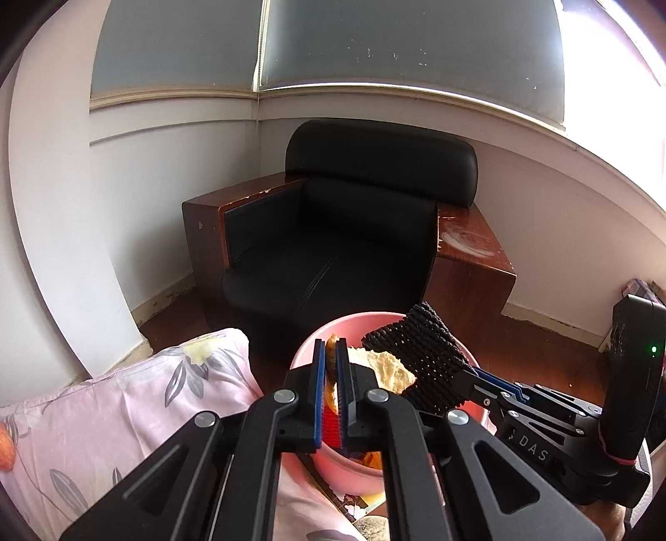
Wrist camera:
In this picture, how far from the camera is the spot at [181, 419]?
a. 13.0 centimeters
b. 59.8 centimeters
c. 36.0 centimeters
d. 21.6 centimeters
d
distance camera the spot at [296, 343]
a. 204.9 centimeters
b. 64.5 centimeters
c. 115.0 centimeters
b
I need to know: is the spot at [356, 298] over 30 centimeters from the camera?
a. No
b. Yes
b
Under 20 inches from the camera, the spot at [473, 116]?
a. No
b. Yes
a
